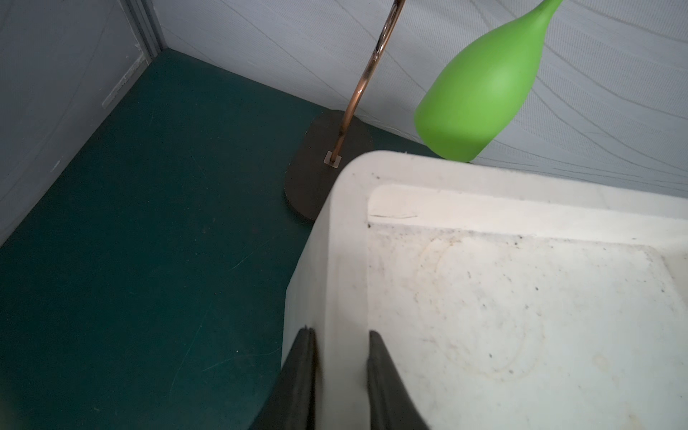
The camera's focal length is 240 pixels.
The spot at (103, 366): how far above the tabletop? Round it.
0.00 m.
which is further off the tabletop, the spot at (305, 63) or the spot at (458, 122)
The spot at (458, 122).
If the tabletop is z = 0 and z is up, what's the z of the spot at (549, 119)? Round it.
0.12 m.
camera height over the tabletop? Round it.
0.35 m.
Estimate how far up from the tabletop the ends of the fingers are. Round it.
0.24 m.
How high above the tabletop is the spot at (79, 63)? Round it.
0.04 m.
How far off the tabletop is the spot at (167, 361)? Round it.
0.00 m.
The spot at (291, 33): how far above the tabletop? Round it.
0.10 m.
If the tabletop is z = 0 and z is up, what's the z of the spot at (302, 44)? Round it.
0.09 m.
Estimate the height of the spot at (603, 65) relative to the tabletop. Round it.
0.21 m.
